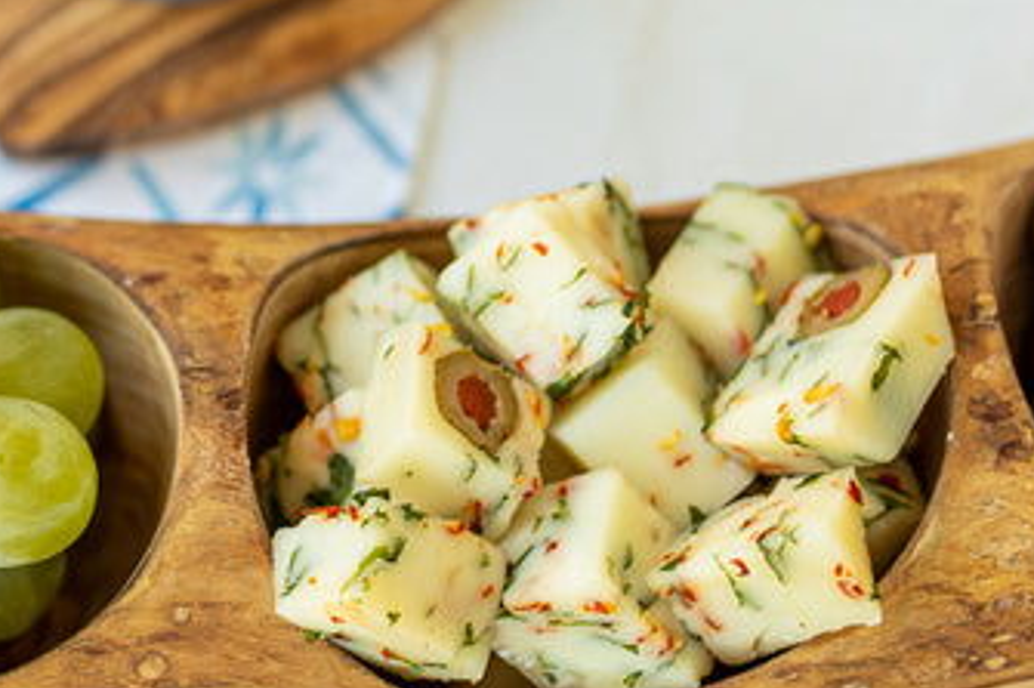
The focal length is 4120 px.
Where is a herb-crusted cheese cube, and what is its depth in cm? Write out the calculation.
Pixel: (838, 368)
Endpoints: (739, 455), (939, 282)
Apparent size = √((939 − 739)² + (455 − 282)²) = 264 px
Actual size ≈ 3.0 cm
Depth = focal length × actual size ÷ apparent size = 4120 × 3.0 ÷ 264 = 46.8 cm
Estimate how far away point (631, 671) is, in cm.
46.5
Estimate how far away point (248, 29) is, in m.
0.553
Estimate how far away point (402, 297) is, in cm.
47.9
